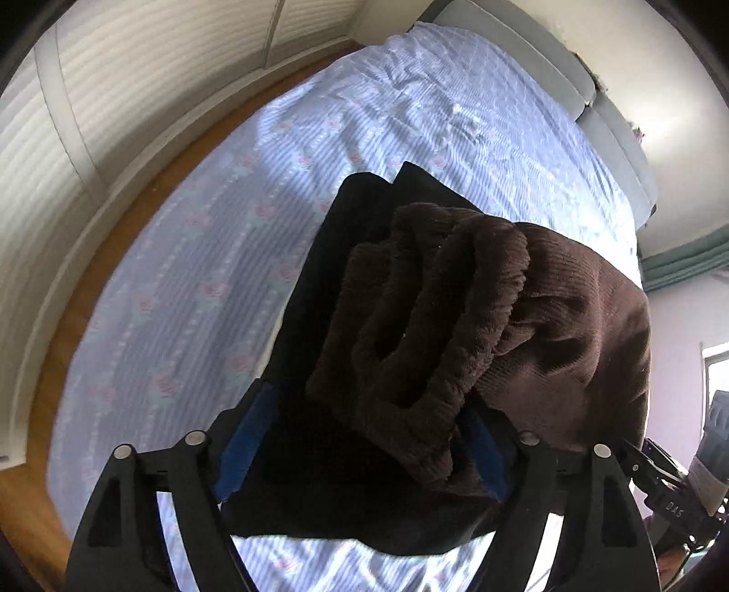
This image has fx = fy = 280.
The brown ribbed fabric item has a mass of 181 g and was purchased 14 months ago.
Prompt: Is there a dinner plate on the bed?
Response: No, there is no dinner plate.

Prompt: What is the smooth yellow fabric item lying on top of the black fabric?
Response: It is brown and ribbed, not smooth and yellow.

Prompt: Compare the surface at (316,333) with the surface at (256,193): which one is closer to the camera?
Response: The surface at (316,333).

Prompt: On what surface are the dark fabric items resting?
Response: A bed with a patterned sheet.

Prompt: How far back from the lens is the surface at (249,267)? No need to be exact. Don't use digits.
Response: Twenty-two centimetres.

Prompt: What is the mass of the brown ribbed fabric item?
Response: The brown ribbed fabric item has a mass of 181 g.

